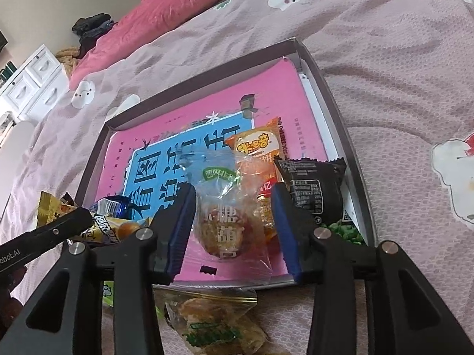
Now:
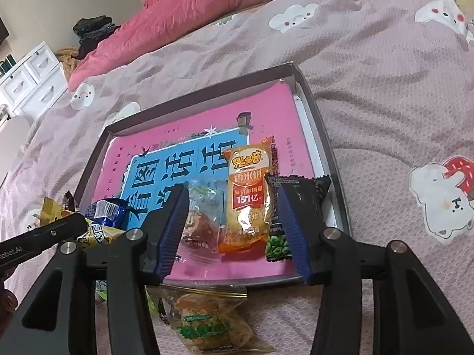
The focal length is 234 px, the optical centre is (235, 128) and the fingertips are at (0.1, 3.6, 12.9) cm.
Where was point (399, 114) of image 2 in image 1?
[415, 87]
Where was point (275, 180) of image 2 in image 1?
[288, 164]
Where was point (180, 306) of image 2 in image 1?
[185, 312]
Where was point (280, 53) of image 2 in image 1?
[282, 30]
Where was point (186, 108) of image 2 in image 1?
[186, 95]
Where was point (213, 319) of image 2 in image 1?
[221, 326]
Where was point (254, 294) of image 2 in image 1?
[266, 296]
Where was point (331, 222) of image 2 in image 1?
[349, 210]
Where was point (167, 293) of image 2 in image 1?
[171, 297]
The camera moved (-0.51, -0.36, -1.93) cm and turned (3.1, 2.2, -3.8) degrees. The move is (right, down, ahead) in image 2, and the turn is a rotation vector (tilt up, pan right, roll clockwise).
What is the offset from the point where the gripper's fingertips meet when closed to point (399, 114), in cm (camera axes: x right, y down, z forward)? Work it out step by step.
In image 1: (415, 87)
Lens distortion: too large to triangulate
Estimated depth ≈ 18.0 cm
Right of the camera ≈ 15.5 cm
Down from the camera ≈ -1.4 cm
Offset = (right, down, depth) − fingertips = (15.5, -1.4, 18.0) − (0.1, 3.6, 12.9) = (15.4, -5.0, 5.1) cm
Between the fingers? no
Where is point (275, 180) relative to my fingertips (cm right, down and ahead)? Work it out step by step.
In image 1: (288, 164)
Lens distortion: small
With the camera's turn undone = (288, 164) rotated by (-3.1, -2.2, 3.8) degrees = (276, 180)
Parallax in x = 276 − 275 = 1 px, too small to triangulate
Estimated depth ≈ 15.7 cm
Right of the camera ≈ 2.8 cm
Down from the camera ≈ 3.6 cm
Offset = (right, down, depth) − fingertips = (2.8, 3.6, 15.7) − (0.1, 3.6, 12.9) = (2.7, 0.0, 2.8) cm
Between the fingers? no
